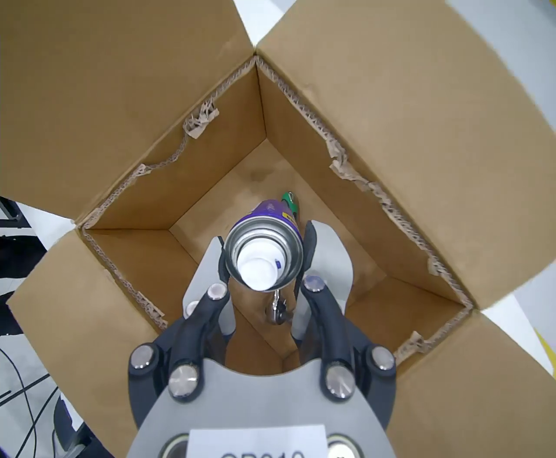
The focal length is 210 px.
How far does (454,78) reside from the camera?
0.461 feet

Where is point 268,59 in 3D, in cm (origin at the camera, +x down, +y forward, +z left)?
(-14.7, 17.4, 0.1)

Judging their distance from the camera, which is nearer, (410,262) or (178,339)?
(178,339)

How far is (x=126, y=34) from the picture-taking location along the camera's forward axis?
12.1 cm

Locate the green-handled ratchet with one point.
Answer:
(288, 203)

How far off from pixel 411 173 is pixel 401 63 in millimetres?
85

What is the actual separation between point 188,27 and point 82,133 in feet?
0.357

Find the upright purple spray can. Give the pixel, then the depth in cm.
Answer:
(263, 256), 9.9 cm

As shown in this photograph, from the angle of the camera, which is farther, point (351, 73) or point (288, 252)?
point (351, 73)

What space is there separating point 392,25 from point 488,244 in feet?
0.621

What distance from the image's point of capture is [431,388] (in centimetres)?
16.4

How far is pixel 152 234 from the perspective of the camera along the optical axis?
0.295 meters

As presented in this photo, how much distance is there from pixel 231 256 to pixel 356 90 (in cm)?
16.3

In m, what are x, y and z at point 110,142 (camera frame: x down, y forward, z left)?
(-0.070, 0.164, 0.128)

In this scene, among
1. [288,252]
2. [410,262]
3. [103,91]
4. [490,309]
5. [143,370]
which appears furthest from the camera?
[490,309]

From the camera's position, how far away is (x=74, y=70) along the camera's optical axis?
118 millimetres

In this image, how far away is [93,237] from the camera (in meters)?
0.200

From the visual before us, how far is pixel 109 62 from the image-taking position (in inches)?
4.98

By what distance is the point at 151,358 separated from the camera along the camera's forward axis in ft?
0.221
